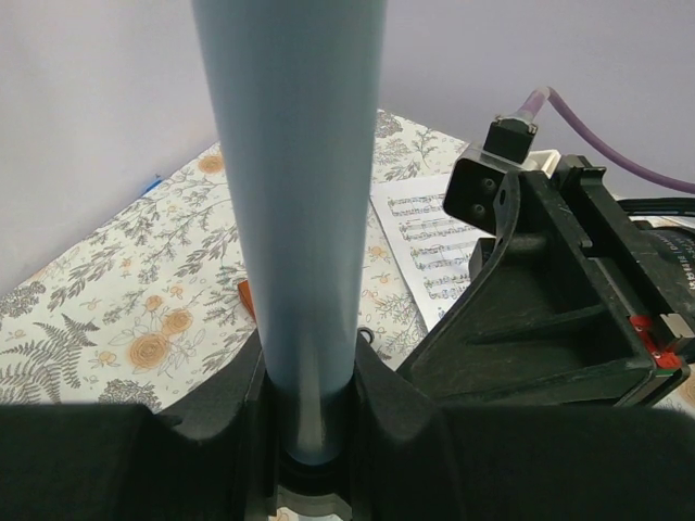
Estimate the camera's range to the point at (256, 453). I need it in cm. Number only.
9.1
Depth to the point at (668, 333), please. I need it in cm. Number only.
15.1
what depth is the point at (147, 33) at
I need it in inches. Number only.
19.8
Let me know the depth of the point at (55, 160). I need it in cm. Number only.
47.5
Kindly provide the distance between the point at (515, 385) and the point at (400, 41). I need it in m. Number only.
0.678
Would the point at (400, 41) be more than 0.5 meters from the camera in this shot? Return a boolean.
True
